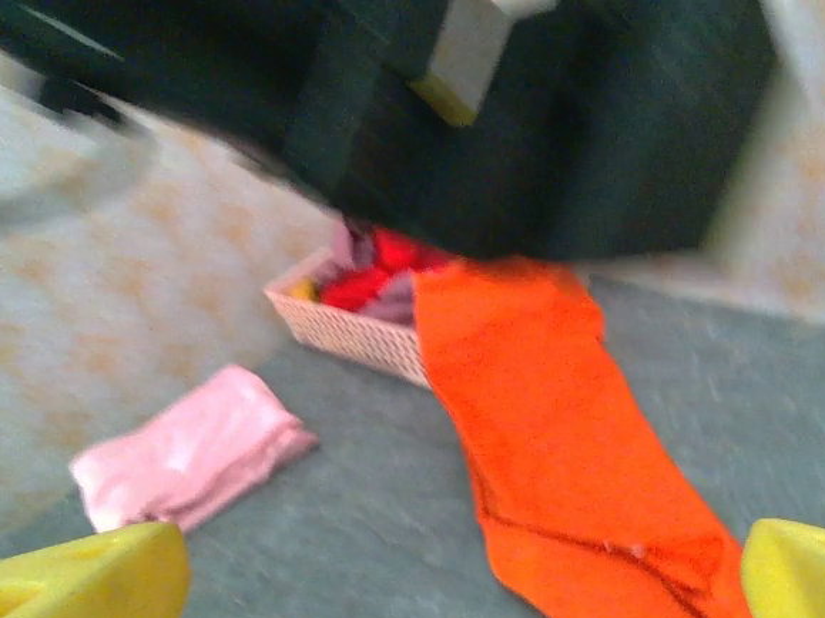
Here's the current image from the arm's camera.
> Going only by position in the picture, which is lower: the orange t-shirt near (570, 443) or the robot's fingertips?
the robot's fingertips
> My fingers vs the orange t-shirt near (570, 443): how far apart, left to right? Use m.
right by 0.088m
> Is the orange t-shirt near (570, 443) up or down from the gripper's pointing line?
down
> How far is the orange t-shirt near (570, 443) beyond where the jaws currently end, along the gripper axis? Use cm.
30.0cm
